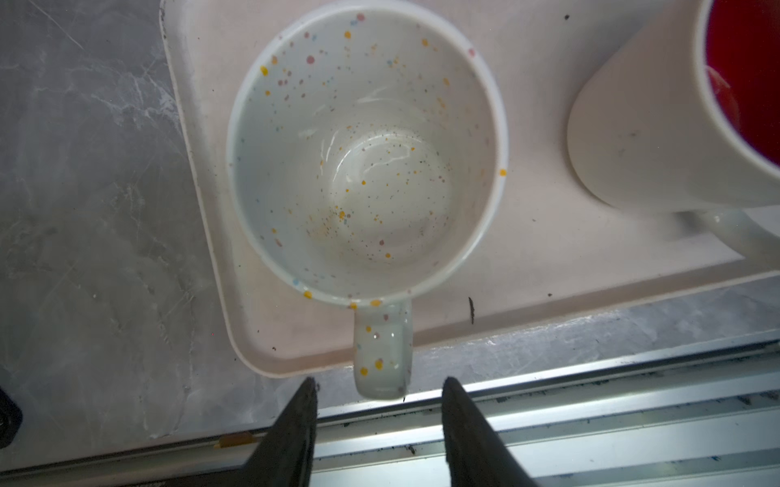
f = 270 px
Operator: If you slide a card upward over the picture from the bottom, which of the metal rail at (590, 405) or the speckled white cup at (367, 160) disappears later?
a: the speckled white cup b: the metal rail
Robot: a
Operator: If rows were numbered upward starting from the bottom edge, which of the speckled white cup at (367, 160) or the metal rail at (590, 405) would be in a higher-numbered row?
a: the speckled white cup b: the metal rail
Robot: a
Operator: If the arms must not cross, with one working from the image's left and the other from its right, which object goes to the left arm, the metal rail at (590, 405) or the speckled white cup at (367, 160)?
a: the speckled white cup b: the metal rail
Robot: a
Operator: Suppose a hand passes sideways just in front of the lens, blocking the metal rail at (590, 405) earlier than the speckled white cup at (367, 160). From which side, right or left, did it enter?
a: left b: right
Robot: b
